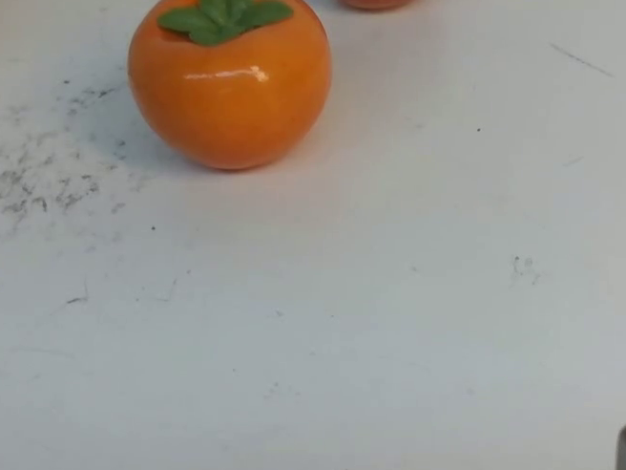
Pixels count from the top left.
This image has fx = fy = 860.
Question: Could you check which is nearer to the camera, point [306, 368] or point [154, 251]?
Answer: Point [306, 368]

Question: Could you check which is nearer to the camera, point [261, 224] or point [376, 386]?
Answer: Point [376, 386]

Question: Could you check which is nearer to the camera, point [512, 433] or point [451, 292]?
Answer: Point [512, 433]

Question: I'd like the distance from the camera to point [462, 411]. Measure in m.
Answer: 0.27 m

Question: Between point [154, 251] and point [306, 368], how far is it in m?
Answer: 0.09 m

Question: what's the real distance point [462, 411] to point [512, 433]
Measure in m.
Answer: 0.02 m

